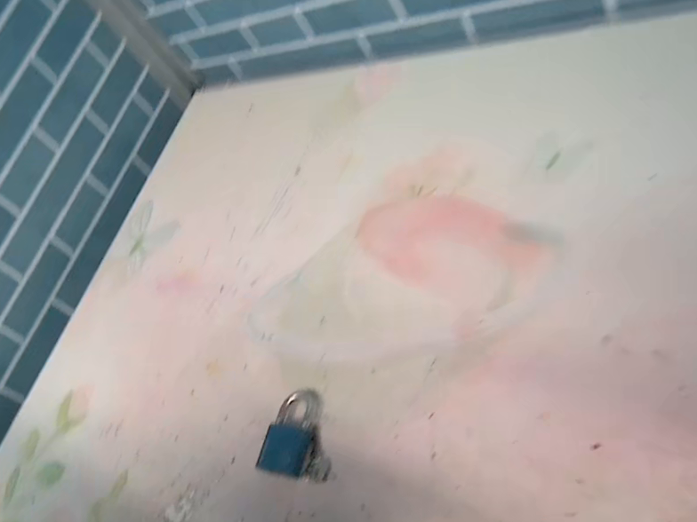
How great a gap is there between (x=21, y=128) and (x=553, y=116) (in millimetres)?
597

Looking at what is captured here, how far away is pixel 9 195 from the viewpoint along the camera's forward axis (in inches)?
28.27

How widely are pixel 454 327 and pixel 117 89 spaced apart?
607mm

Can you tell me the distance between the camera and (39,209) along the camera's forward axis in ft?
2.444

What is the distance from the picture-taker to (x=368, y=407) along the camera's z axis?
0.427 meters

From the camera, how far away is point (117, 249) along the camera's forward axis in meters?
0.737

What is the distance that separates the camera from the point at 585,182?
44.3cm

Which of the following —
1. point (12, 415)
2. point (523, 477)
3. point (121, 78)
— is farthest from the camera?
point (121, 78)

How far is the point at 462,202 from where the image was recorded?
1.610ft

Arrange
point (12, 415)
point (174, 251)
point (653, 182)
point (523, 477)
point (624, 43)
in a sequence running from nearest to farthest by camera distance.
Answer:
point (523, 477)
point (653, 182)
point (624, 43)
point (174, 251)
point (12, 415)

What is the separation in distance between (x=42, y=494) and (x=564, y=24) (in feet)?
2.068

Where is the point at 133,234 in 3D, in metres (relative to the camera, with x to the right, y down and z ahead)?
(-0.266, -0.026, 0.733)

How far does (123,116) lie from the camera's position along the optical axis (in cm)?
83.2

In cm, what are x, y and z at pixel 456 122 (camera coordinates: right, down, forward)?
(8.8, -10.3, 54.3)

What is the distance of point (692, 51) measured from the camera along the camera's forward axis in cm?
46.1

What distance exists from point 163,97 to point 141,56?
5.7 cm

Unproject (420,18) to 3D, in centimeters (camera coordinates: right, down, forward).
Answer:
(6.5, -21.1, 63.6)

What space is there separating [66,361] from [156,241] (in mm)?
170

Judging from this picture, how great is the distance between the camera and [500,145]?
19.81 inches

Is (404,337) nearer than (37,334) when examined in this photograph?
Yes

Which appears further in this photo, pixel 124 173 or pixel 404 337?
pixel 124 173

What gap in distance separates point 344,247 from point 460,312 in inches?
5.30

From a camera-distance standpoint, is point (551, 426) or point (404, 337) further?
point (404, 337)
